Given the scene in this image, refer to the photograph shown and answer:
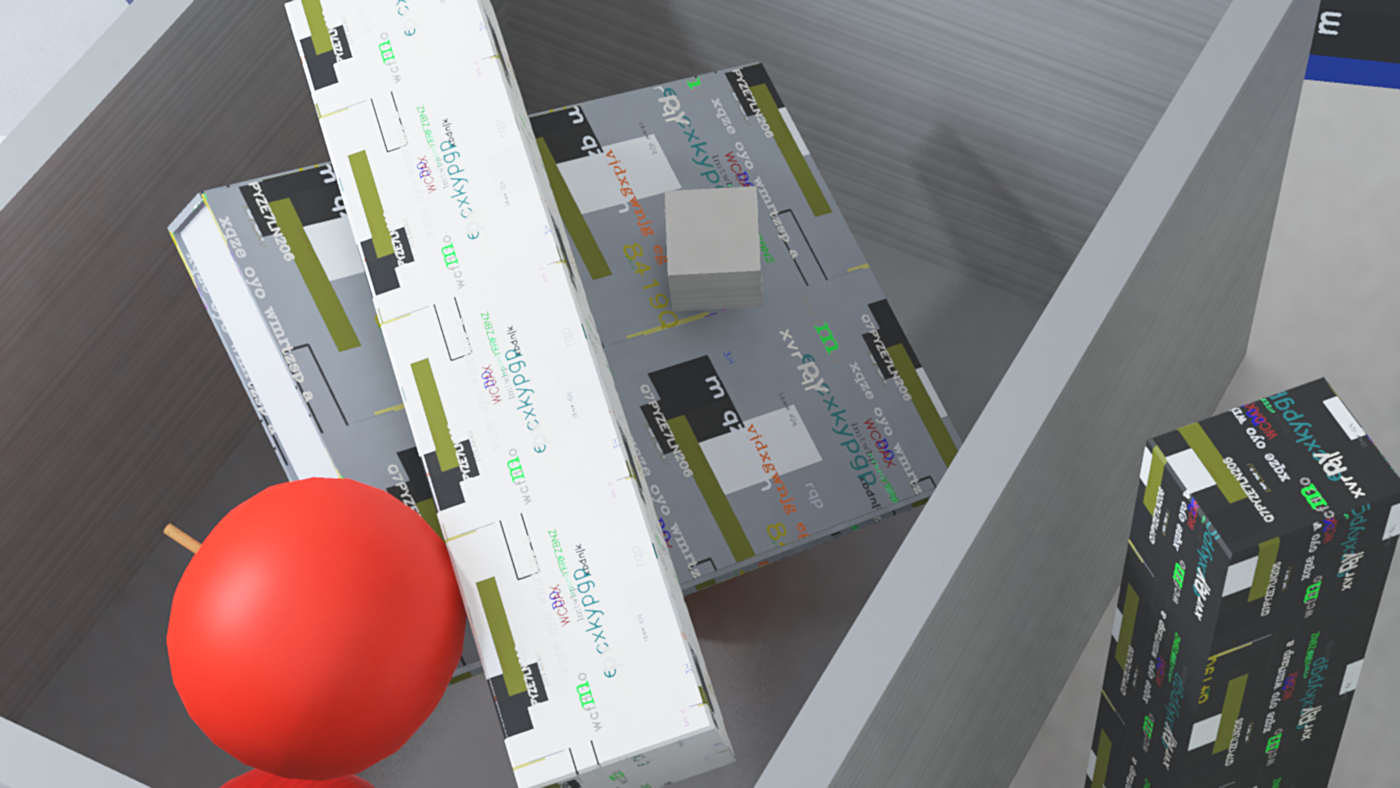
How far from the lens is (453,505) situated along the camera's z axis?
2.319ft

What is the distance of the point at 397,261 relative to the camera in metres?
0.726

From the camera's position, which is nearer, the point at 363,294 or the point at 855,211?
the point at 363,294

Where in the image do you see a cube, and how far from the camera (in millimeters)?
[713, 248], 806 millimeters

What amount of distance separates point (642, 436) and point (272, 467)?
168 millimetres

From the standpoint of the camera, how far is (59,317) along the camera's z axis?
0.809 metres

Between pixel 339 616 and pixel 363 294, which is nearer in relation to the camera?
pixel 339 616

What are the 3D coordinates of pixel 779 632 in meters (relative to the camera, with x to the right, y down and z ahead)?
(0.022, 0.066, 0.892)

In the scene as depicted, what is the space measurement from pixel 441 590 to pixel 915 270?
32.0 cm

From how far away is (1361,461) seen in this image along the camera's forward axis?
0.691 m

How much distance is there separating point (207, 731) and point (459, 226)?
0.416ft

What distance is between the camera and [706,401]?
81.8cm

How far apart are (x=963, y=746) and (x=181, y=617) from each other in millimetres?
201

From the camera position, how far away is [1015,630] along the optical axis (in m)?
0.787

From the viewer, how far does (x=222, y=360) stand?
90.3 cm

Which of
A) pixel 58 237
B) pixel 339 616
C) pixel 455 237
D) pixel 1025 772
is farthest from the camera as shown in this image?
pixel 1025 772

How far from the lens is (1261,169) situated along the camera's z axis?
867 mm

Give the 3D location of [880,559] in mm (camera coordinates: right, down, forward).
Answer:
(51, 47, 908)
